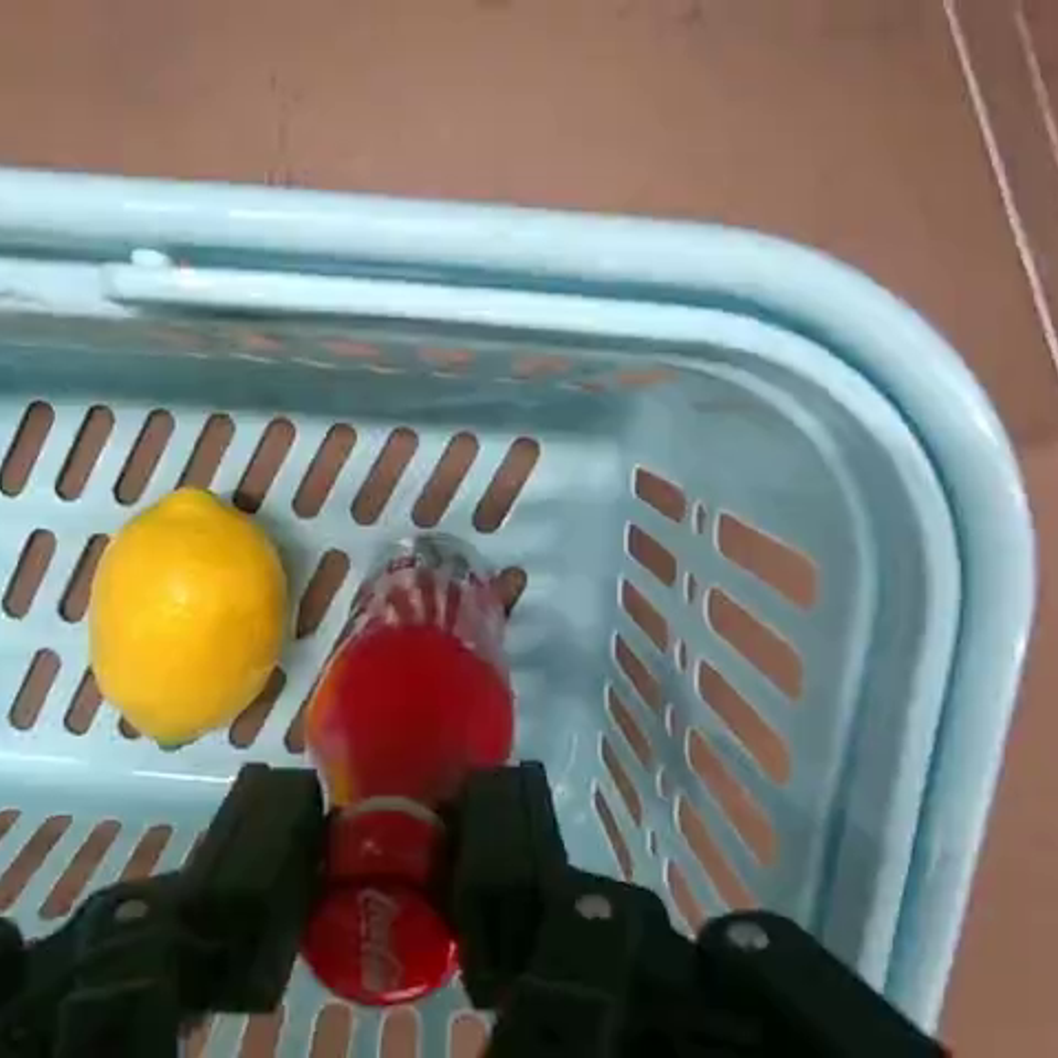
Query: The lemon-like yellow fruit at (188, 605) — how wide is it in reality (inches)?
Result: Approximately 2.9in.
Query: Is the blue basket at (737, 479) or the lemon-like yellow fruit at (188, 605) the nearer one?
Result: It looks like the blue basket is nearer.
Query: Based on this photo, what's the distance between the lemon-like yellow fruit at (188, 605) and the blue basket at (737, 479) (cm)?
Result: About 16.6cm apart.
